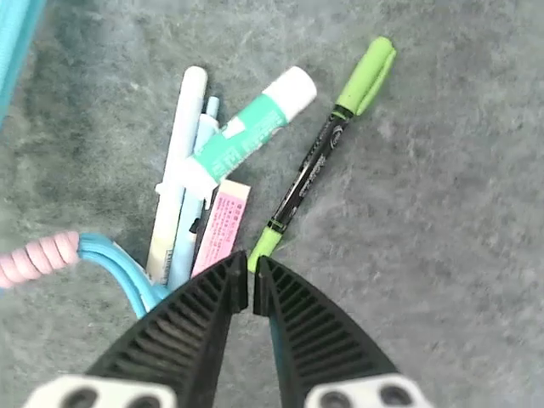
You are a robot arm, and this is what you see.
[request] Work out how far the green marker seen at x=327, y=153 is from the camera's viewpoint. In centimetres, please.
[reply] I'd say 20.9cm.
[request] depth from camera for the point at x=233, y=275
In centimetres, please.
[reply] About 12.0cm.
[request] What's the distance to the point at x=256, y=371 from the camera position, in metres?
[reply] 0.224m from the camera.
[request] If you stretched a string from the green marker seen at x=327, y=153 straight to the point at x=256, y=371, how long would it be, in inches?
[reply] Looks like 5.2in.
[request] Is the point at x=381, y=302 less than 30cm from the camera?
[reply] yes
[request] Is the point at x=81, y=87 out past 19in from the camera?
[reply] no
